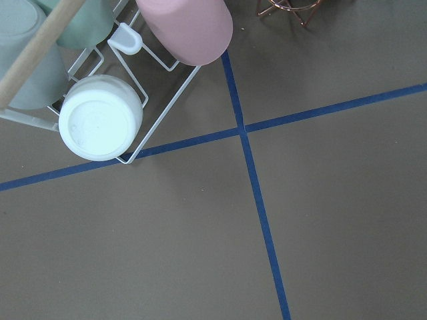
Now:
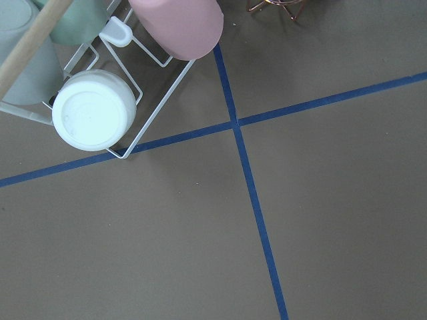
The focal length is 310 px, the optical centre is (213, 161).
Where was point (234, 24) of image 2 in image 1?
[242, 28]
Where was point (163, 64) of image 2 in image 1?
[169, 68]
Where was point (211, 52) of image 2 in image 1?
[219, 57]
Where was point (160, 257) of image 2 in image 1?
[164, 264]
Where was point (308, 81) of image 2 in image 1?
[317, 88]
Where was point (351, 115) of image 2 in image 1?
[360, 122]
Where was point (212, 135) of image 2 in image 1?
[218, 141]
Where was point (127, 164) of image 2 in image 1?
[131, 169]
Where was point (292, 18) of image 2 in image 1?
[302, 23]
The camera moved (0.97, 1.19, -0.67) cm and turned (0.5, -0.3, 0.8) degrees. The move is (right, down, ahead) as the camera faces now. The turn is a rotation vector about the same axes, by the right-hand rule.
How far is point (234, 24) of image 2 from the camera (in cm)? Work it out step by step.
In image 1: (242, 28)
Lens distortion: small
With the camera's turn undone = (242, 28) rotated by (-0.5, 0.3, -0.8) degrees = (242, 31)
Shift in x = 242 - 234 = 8 px, too small to triangulate
Depth: about 40.7 cm
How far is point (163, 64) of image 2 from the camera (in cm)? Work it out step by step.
In image 1: (169, 68)
Lens distortion: small
With the camera's turn undone = (169, 68) rotated by (-0.5, 0.3, -0.8) degrees = (169, 72)
Shift in y = 72 - 64 = 8 px, too small to triangulate
Depth: about 40.7 cm
